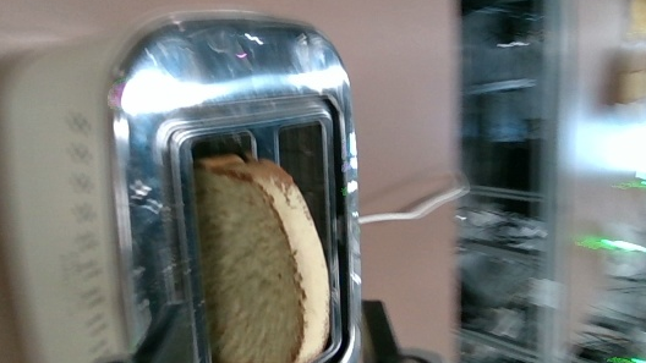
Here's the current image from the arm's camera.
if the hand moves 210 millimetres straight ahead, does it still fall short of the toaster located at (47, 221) No
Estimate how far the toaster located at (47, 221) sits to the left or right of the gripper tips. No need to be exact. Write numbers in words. Left: one hundred twenty-eight millimetres
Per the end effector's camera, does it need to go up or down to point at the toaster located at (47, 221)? Up
